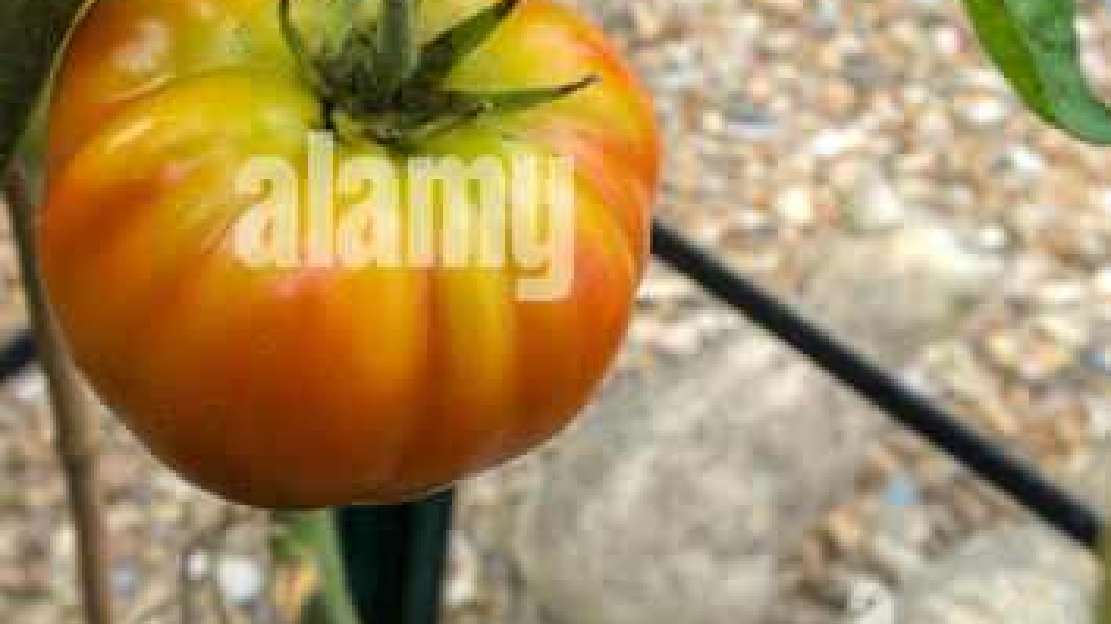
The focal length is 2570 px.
depth to the ripening tomato at pixel (337, 318) (centimetres) = 37.7
point (874, 152) observed depth (centimetres) = 115.9
closer to camera (the large stone at pixel (726, 462) vs the plant stem at pixel (73, 446)) = plant stem
the tomato calyx at pixel (418, 89) depth (centimetres) = 40.0
line length the black metal rod at pixel (883, 390) to the large stone at pixel (726, 462) (centimetres) = 33.4
measured depth of the black metal rod at pixel (883, 390) (centimetres) = 59.9
